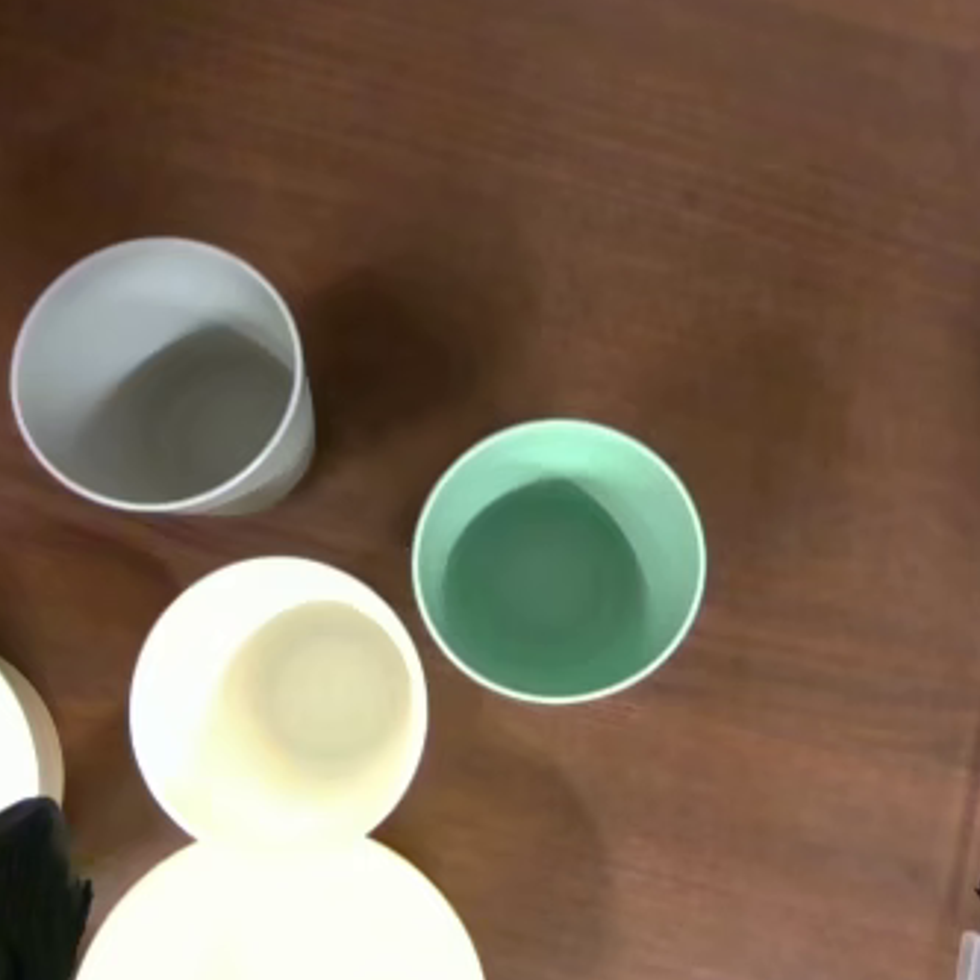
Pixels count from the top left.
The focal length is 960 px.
For the fingertips to be even with the green cup seen at (557, 554), the arm must advance 226 mm.
For the fingertips to be even with the grey cup seen at (160, 363), the arm must advance 241 mm.
The side of the gripper that the grey cup seen at (160, 363) is on is the left.
